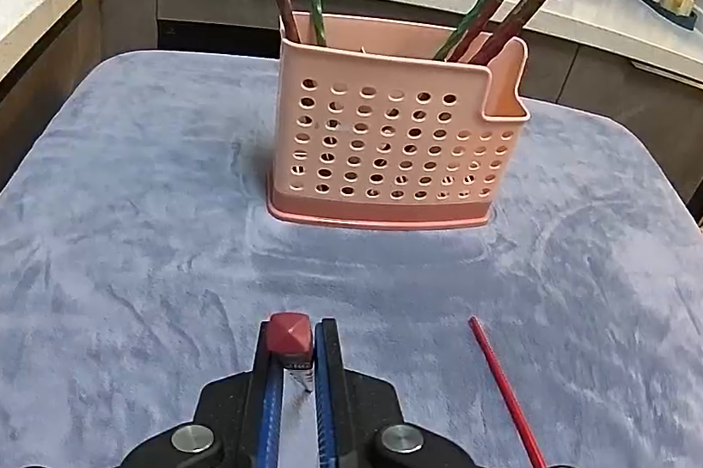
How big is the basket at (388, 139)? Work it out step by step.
True size ~ 15.9 cm
Edge pixels: (391, 228), (410, 22)
Size in the image = sqrt((410 - 391)**2 + (228 - 22)**2) = 207 px
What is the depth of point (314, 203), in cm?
39.9
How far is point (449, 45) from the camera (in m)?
0.371
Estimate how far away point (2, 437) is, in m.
0.243
